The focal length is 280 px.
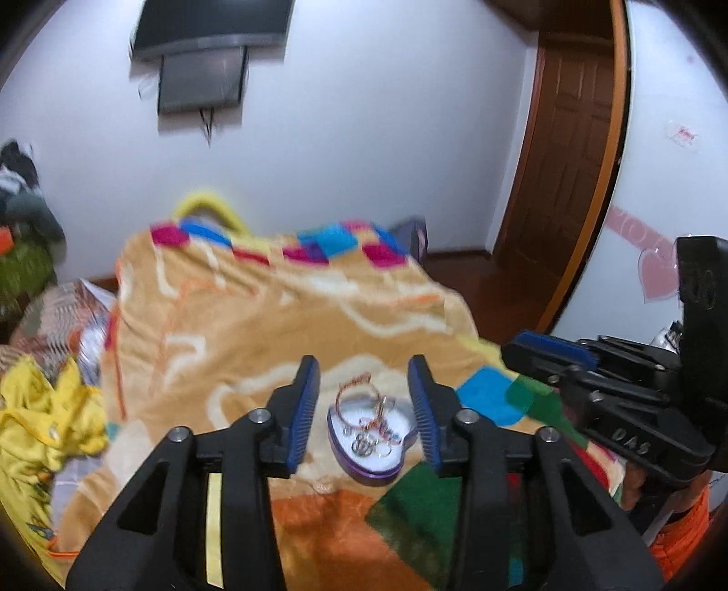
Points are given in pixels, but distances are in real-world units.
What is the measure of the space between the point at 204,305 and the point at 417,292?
1.561ft

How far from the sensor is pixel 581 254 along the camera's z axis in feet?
2.991

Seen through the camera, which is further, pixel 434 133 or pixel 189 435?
pixel 434 133

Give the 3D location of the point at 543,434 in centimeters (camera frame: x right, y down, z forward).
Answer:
(5.6, 4.4, 6.7)

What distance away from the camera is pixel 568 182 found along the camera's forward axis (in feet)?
4.569

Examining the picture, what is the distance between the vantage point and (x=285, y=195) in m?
1.349

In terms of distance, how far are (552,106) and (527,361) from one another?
2.169 metres

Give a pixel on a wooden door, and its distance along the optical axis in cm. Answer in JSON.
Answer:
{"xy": [569, 150], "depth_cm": 131.1}

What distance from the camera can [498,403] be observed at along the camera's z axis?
1.099 ft

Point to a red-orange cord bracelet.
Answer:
[353,387]

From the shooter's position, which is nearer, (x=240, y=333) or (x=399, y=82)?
(x=240, y=333)

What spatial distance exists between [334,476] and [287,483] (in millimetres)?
53

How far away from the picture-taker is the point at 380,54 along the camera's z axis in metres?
1.064

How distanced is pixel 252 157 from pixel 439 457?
1420mm

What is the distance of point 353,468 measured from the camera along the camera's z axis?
0.233 meters

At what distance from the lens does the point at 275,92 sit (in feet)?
3.330

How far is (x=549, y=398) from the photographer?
0.352 metres

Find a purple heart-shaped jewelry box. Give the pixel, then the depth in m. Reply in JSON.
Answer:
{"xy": [370, 473], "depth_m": 0.224}

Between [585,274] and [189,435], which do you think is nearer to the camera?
[189,435]

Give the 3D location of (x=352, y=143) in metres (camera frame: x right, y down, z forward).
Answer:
(-0.064, -0.792, 1.329)
